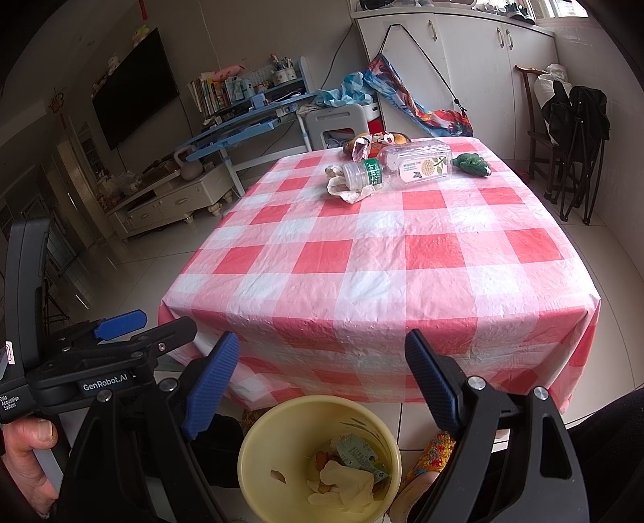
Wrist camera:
depth reading for the green wrapper at pixel <358, 453>: 0.39 metres.
depth reading for the green label at pixel <373, 172>: 0.31 metres.
greater camera distance (point <530, 318>, point <529, 250>): Point <529, 250>.
viewer distance to the yellow trash bin: 0.29 metres.
red-checked table (x, y): <382, 258>
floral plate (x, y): Not in this picture.
distant one of point <438, 76>, point <273, 218>: Point <438, 76>.
